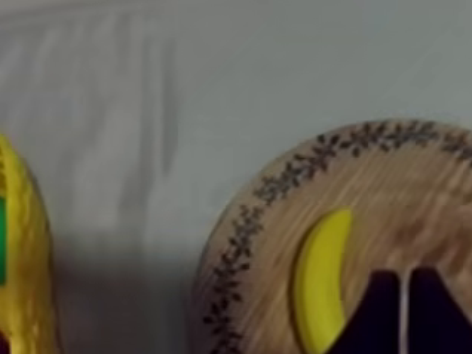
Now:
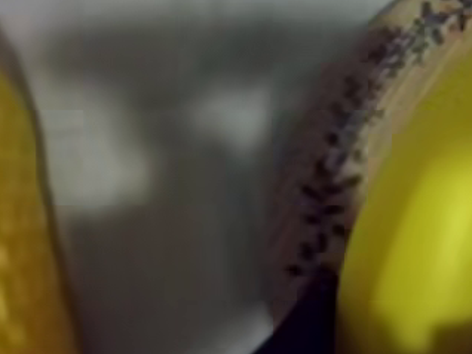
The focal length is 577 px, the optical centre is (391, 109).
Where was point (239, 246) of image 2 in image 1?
[173, 313]
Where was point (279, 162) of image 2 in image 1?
[200, 259]
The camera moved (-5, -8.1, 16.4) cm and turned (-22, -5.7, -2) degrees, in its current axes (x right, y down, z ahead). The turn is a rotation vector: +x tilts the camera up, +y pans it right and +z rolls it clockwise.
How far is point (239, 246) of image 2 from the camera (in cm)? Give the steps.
Same point in image 1: (173, 313)
Lens distortion: too large to triangulate
Depth by eye: about 27.7 cm
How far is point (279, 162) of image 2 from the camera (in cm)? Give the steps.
Same point in image 1: (200, 259)
Lens distortion: too large to triangulate
Depth by eye: about 27.6 cm
